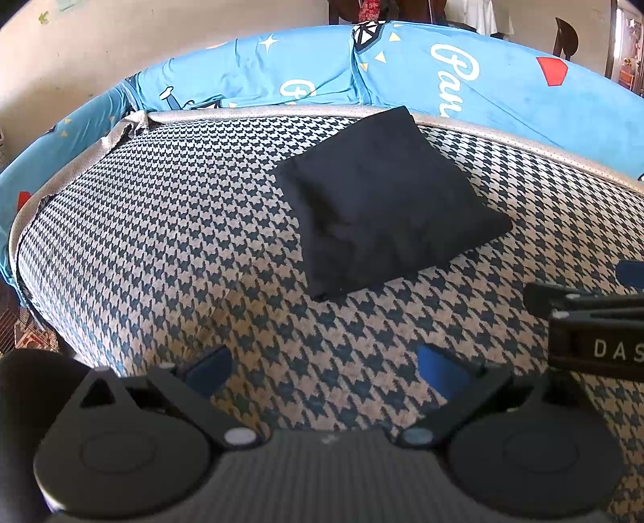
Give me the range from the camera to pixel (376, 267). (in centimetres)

25.1 centimetres

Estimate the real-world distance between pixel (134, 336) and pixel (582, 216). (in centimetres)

53.2 centimetres

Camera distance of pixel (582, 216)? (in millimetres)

272 millimetres

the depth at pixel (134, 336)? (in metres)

0.248 metres

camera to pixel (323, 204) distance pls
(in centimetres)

30.7 centimetres

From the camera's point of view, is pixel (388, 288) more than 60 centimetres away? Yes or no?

no

